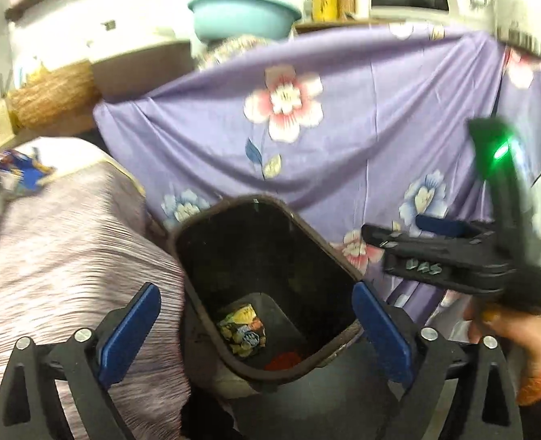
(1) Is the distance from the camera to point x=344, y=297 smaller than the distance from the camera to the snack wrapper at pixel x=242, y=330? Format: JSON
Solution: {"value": true}
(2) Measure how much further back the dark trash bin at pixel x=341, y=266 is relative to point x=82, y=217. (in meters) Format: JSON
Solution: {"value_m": 0.180}
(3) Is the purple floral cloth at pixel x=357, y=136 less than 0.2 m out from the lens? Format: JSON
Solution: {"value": false}
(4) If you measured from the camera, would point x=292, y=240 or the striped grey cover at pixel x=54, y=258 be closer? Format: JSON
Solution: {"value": "striped grey cover at pixel x=54, y=258"}
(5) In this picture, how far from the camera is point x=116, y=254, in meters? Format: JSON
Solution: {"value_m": 0.151}
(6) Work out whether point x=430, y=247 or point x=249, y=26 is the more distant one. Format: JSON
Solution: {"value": "point x=249, y=26"}
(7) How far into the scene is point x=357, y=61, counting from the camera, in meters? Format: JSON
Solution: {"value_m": 0.367}
